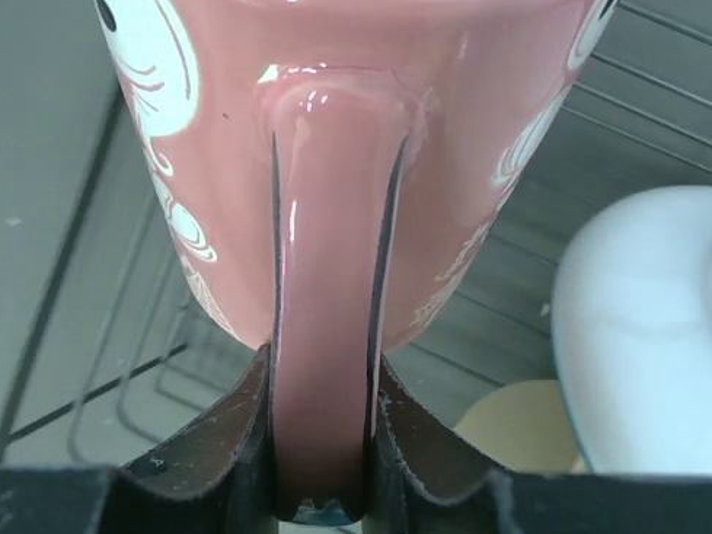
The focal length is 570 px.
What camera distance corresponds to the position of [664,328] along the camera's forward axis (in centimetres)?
14.7

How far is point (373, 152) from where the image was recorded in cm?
6.8

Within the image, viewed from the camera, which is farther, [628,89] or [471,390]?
[471,390]

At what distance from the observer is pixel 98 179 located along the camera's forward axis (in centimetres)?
28.5

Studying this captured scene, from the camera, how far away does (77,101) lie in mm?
279

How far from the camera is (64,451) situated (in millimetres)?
315

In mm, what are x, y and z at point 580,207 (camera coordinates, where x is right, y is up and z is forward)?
(102, 27, 263)

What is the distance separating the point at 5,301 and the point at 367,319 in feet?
0.971

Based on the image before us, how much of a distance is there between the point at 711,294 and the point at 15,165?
1.014 feet

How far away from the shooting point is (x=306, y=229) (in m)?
0.072

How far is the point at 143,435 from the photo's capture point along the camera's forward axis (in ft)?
1.009

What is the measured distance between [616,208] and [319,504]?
151 mm

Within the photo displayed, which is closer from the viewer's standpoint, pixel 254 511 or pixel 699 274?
pixel 254 511

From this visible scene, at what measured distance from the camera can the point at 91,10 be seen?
27.0 centimetres

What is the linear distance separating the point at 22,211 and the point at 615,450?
294mm

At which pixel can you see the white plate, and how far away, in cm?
(660, 347), 14.3 cm

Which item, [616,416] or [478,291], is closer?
[616,416]

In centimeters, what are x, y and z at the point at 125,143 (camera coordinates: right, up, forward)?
(-11.4, 6.1, 28.0)
